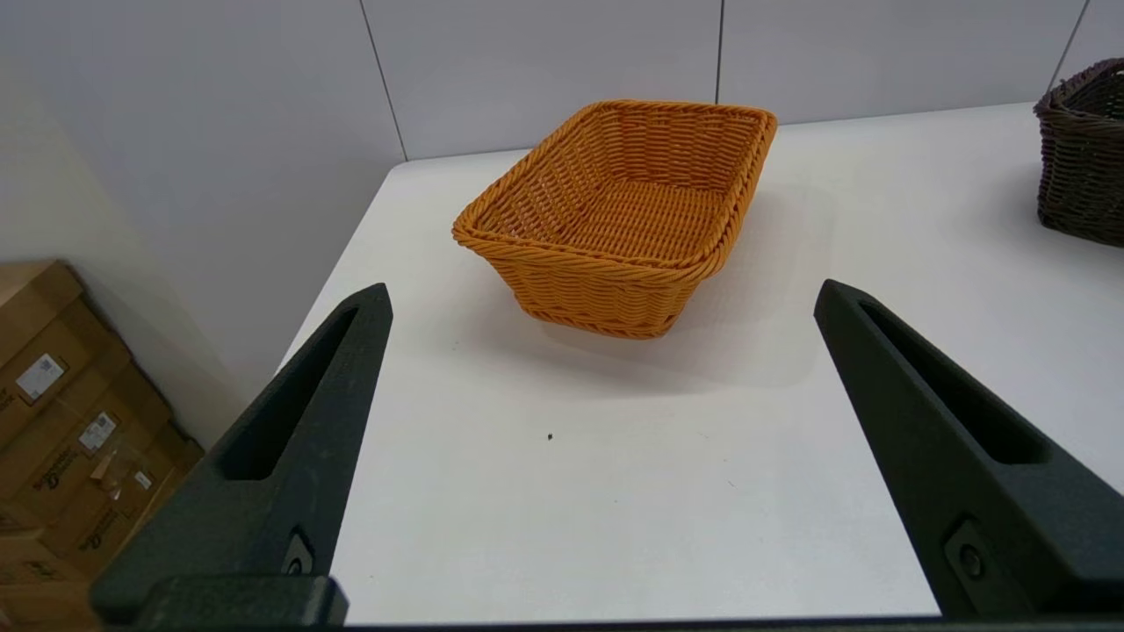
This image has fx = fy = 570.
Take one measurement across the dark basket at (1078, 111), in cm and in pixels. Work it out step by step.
True span ≈ 14.1 cm
Edges: (1078, 73), (1078, 236)
Apparent span = 236 − 73 = 163 px
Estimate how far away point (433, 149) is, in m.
0.715
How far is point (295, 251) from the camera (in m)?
0.817
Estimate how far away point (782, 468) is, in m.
0.336
